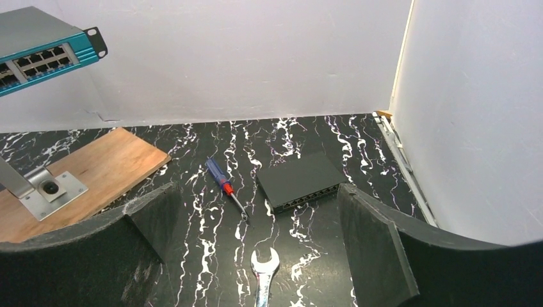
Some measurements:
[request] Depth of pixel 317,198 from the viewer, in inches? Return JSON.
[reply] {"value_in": 21.8}
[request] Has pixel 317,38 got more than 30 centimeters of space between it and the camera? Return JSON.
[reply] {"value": true}
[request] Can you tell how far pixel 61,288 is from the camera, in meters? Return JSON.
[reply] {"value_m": 0.064}
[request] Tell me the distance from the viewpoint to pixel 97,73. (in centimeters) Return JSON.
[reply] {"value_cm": 70.8}
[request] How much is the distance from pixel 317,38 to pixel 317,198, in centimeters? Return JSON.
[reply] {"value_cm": 37.5}
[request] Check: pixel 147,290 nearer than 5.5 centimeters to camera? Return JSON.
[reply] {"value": false}
